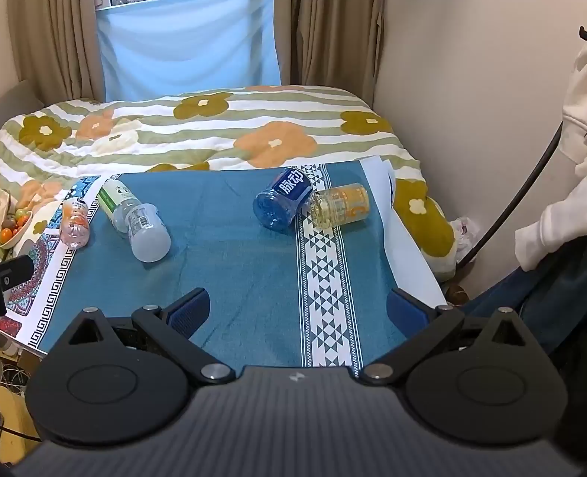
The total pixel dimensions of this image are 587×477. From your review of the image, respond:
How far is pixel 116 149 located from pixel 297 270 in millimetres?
666

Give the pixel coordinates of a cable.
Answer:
(515, 203)

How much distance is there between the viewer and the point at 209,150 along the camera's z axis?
1.630ft

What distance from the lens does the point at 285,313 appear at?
24.6 centimetres

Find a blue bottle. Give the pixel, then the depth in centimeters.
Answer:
(284,200), 29.2 centimeters

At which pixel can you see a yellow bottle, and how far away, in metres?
(340, 206), 0.304 metres

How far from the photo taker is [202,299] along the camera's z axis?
0.379 feet

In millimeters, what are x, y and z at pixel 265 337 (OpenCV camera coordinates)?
(-29, 105, 227)

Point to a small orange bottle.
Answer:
(74, 225)

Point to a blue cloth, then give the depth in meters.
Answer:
(236, 264), 0.280 meters

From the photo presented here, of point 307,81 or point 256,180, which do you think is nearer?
point 256,180

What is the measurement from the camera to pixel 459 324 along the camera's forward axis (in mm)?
69

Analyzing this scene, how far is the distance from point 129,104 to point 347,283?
3.425 feet

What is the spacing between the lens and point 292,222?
323 millimetres

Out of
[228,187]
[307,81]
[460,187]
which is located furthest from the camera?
[307,81]

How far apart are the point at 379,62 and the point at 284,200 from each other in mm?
918

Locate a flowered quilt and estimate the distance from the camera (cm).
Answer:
(203, 126), 56.9 cm

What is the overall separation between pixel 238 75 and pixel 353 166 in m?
0.841

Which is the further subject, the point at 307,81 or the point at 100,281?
the point at 307,81

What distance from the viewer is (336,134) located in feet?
1.931

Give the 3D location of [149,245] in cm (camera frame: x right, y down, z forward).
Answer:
(-18.0, 0.9, 24.4)

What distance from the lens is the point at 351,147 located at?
0.548 meters

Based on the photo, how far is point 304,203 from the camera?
12.94 inches
